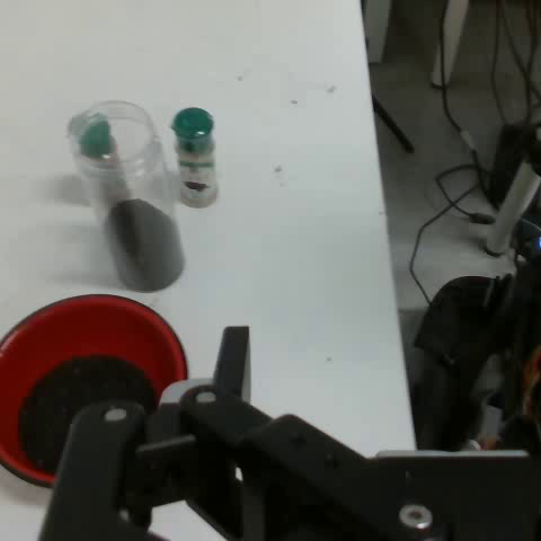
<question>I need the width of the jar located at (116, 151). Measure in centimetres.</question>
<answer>Around 6.1 centimetres</answer>
